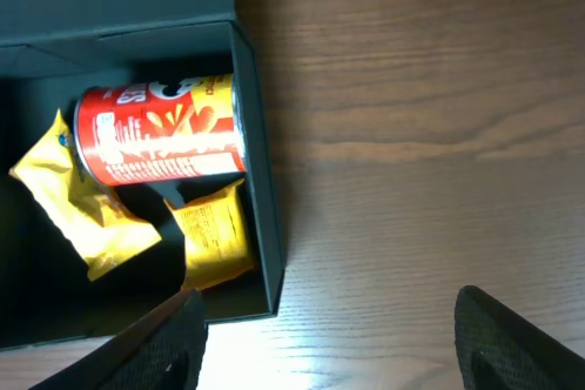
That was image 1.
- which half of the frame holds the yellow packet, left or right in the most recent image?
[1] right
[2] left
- [2] left
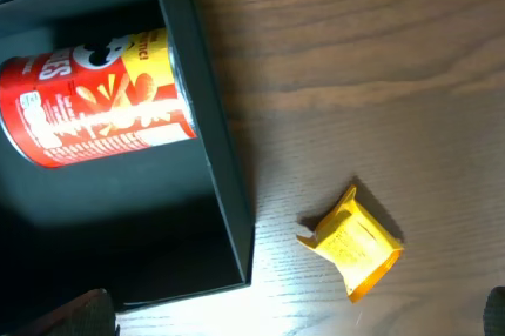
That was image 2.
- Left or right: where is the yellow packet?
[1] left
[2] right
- [2] right
